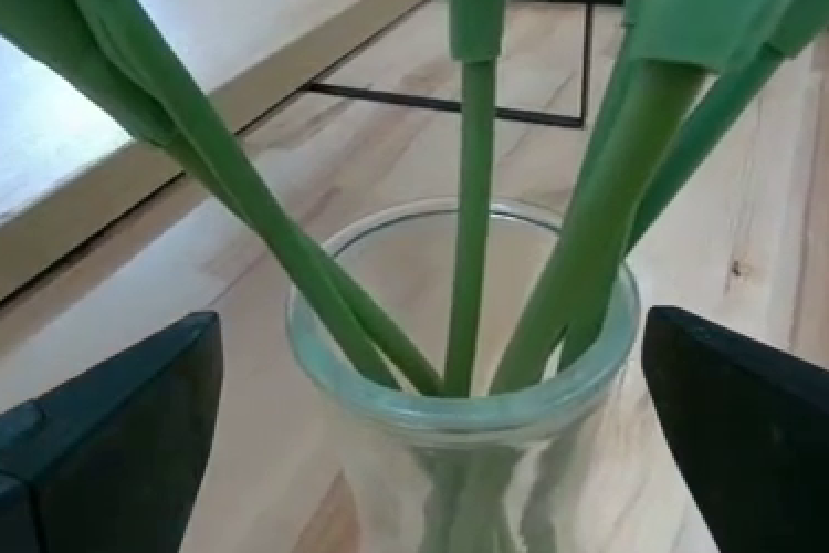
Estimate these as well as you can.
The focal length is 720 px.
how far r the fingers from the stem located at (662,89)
6.5 cm.
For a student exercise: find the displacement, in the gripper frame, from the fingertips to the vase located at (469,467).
0.1 cm right, 0.2 cm down, 2.6 cm back.
